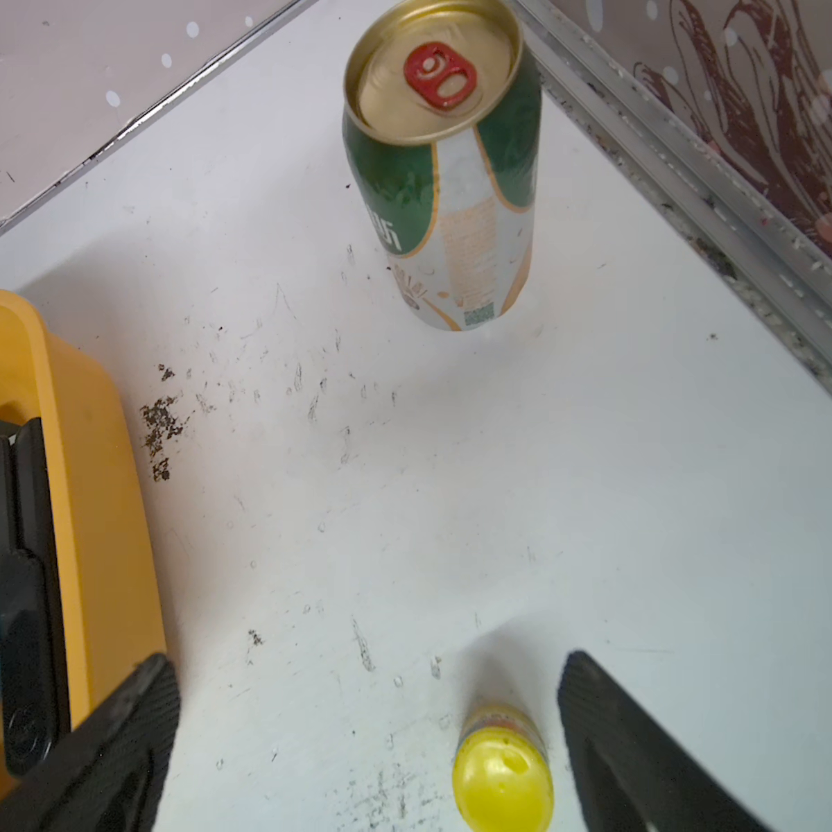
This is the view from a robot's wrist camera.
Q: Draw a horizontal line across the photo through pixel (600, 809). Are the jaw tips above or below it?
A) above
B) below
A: A
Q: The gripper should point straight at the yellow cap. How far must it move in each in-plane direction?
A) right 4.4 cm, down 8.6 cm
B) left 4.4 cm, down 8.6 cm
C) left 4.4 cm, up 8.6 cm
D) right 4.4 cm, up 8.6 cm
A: A
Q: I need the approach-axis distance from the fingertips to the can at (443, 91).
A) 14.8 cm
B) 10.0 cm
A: B
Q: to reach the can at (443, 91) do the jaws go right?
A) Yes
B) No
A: A
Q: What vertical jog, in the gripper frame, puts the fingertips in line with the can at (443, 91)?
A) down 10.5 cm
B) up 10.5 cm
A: B
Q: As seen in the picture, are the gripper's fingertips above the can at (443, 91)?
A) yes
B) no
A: B
